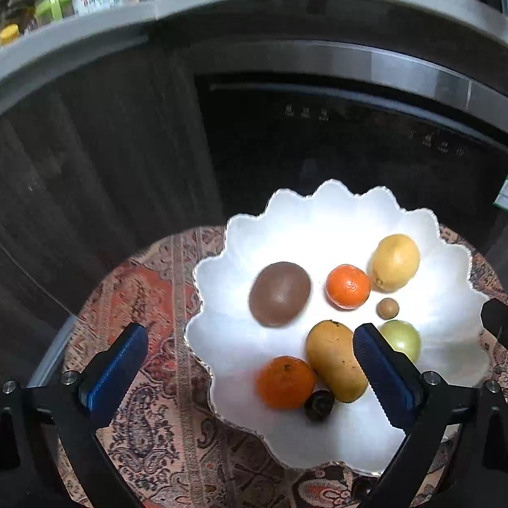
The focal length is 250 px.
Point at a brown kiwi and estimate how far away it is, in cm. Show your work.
Position in the image: (280, 293)
Opposite edges: (265, 326), (292, 263)
Span in pixels = sqrt((292 - 265)^2 + (326 - 263)^2) = 69 px
True span: about 6.3 cm
Depth = focal length * true span / span in pixels = 250 * 6.3 / 69 = 22.8 cm
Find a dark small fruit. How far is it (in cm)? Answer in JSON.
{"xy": [318, 404], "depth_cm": 17.1}
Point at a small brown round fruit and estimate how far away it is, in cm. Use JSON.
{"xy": [388, 308], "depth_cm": 22.1}
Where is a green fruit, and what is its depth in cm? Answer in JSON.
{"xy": [402, 338], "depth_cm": 17.5}
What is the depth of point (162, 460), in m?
0.167
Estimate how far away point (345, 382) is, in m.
0.175
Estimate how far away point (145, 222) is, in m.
0.451
